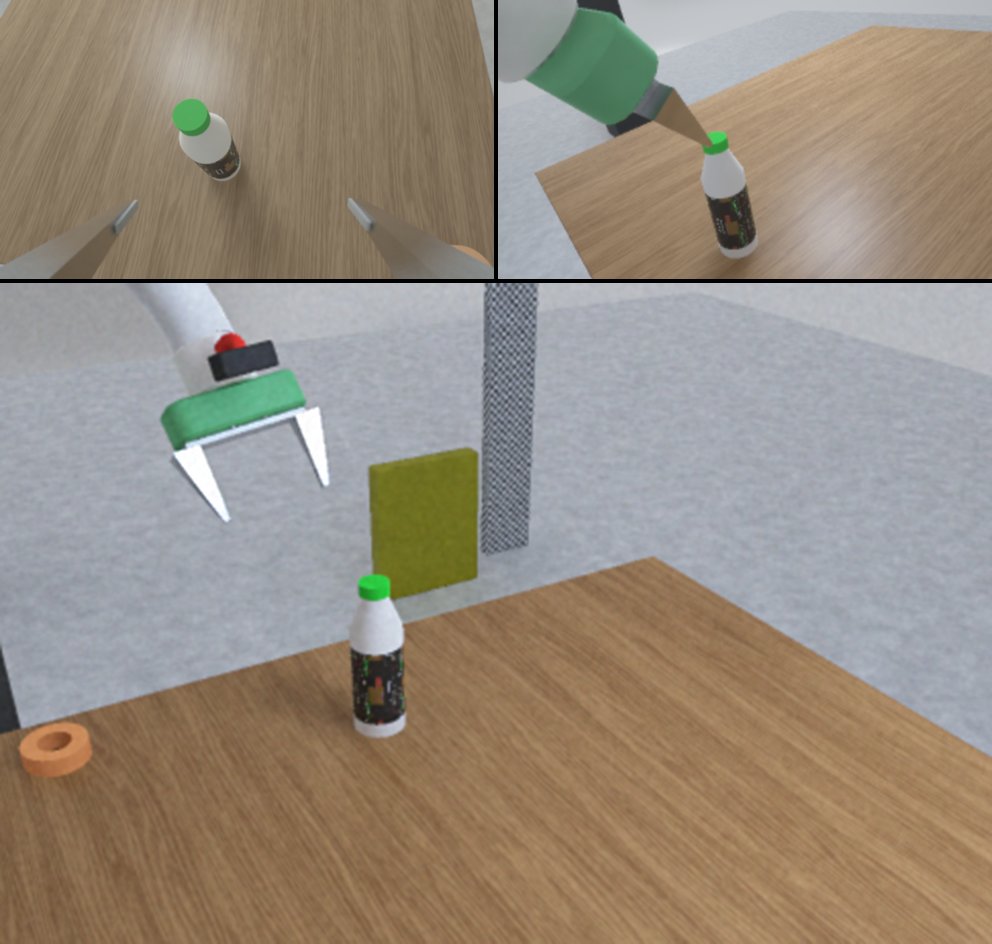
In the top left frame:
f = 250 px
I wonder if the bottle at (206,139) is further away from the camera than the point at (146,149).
No.

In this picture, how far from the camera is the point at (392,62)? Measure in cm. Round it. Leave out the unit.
40

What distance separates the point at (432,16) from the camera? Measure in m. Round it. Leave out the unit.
0.42

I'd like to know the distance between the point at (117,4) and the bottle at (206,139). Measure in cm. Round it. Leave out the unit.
43

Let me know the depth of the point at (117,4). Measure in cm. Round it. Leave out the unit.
49

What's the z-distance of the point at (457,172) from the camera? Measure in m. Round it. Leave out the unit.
0.33

